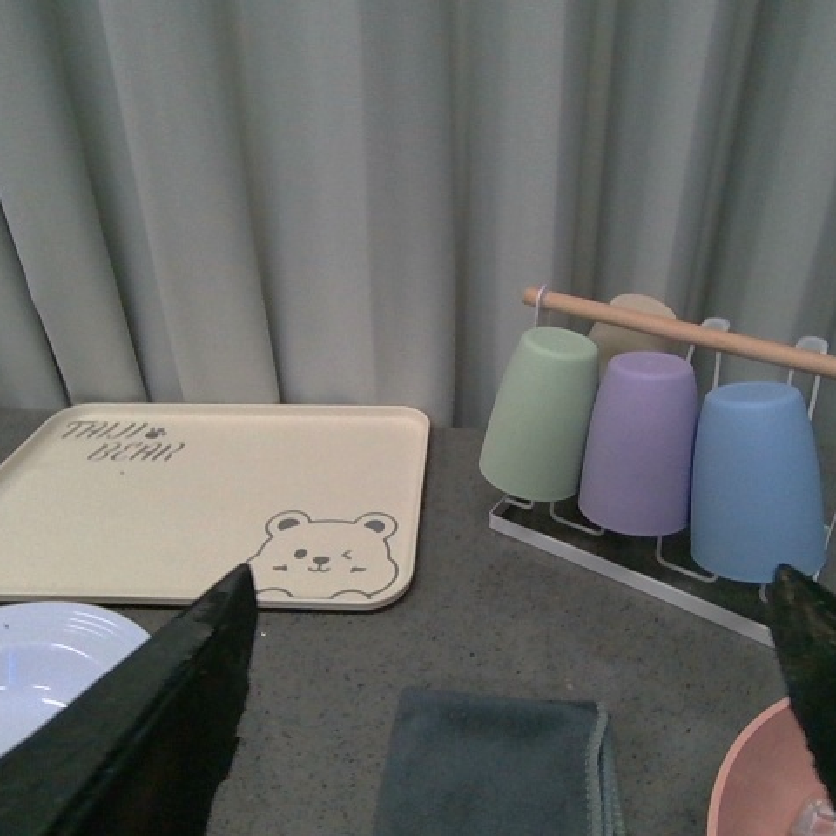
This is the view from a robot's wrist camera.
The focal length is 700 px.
Q: Does reaching the grey cloth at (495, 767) mean moving the hand left or right?
A. left
B. right
A: B
Q: by how far is the grey cloth above or below the gripper axis in the wrist cam image
A. 11 inches up
B. 11 inches down
A: B
Q: i need the depth for the grey cloth
A. 50 inches
B. 14 inches
C. 8 inches
D. 27 inches
A: B
